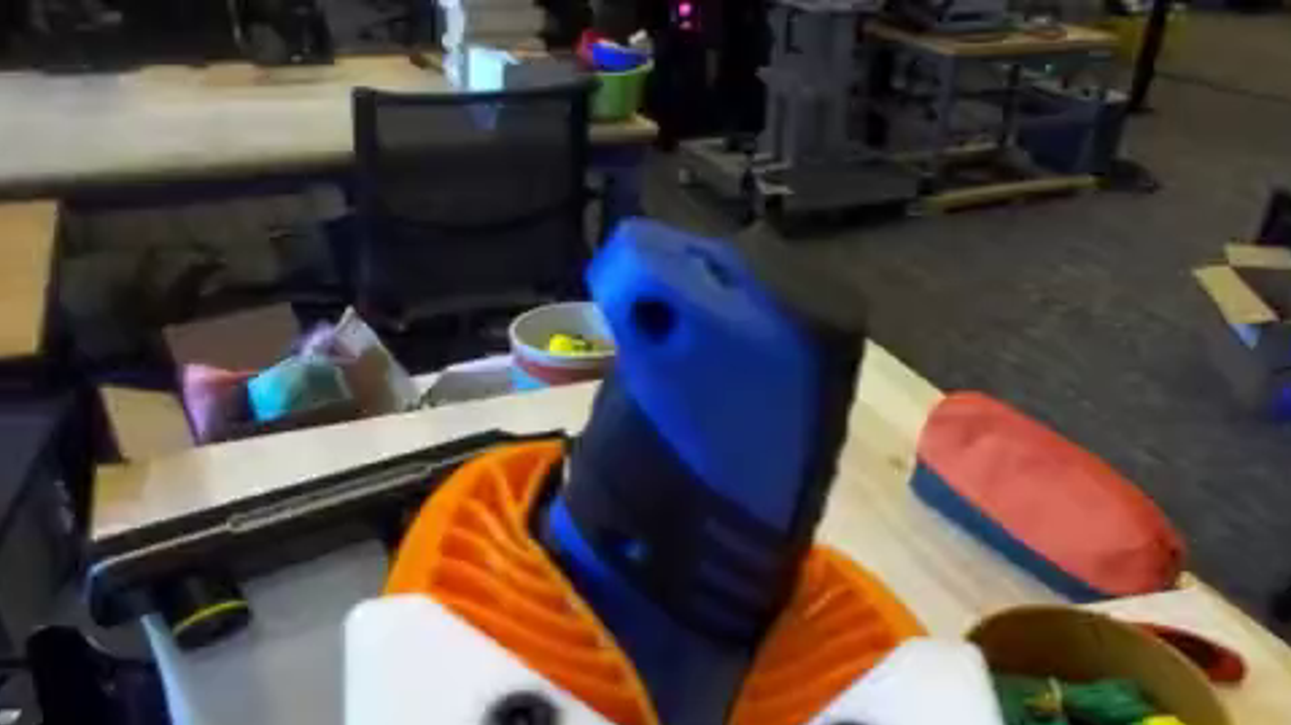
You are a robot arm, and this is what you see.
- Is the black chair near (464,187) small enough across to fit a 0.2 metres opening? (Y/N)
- N
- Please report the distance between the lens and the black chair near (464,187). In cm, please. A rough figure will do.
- ~192 centimetres
